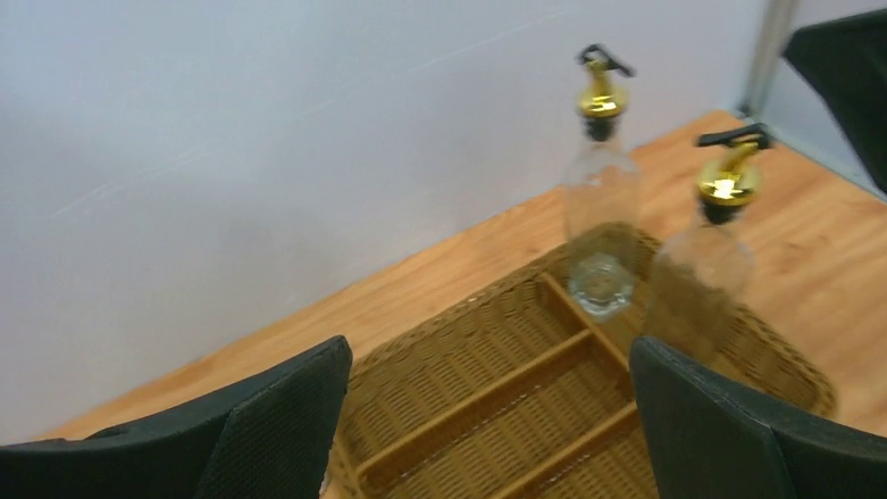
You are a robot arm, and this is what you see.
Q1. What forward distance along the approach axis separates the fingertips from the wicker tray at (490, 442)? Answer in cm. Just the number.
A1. 10.0

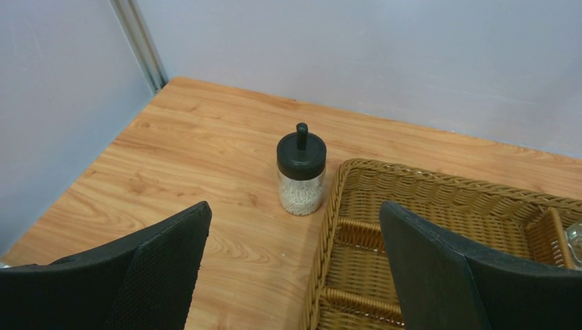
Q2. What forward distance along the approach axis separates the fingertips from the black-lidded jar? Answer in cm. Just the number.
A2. 16.4

